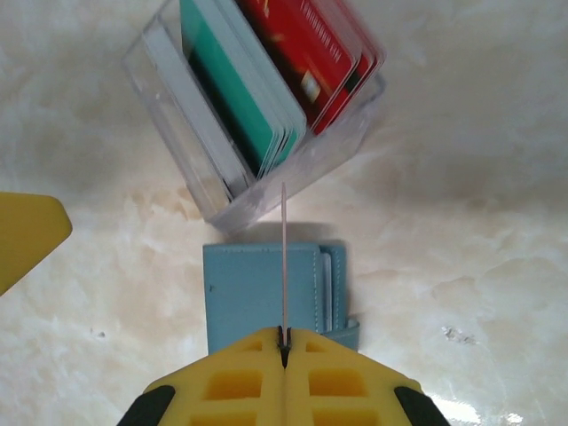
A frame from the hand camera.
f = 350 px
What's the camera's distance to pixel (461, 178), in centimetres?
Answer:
17.8 centimetres.
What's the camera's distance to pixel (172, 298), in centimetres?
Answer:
23.0 centimetres.
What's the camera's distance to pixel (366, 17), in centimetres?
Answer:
19.1 centimetres.
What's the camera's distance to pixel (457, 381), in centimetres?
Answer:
18.0 centimetres.
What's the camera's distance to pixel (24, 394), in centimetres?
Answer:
27.0 centimetres.
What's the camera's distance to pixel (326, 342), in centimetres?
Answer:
8.1 centimetres.
